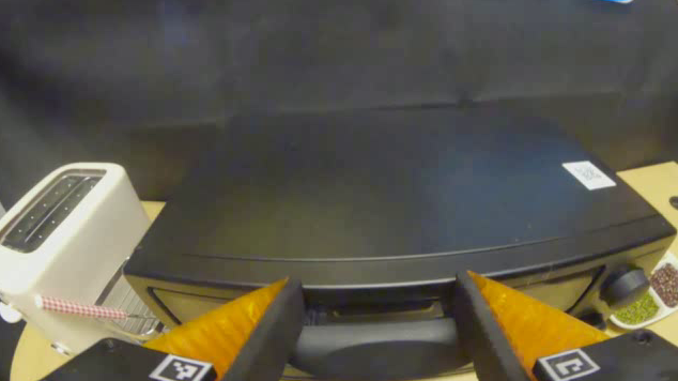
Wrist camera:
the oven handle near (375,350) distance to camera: 0.138 metres
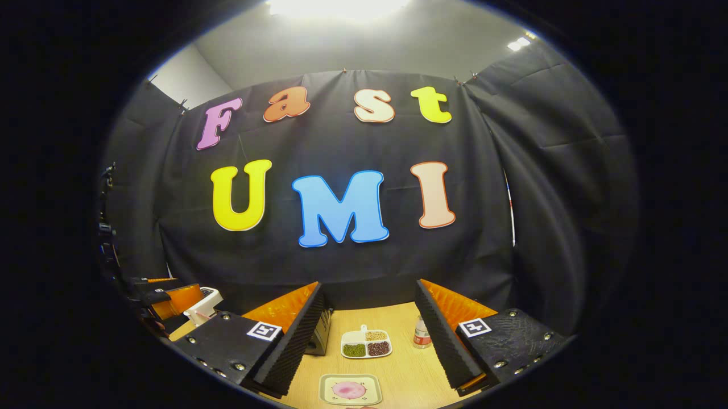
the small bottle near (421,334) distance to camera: 0.357 metres
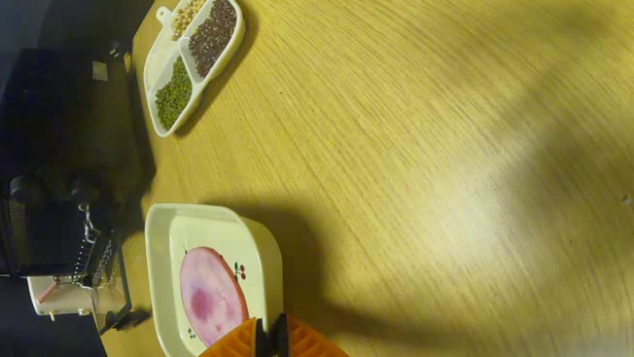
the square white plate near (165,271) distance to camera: 0.226 metres
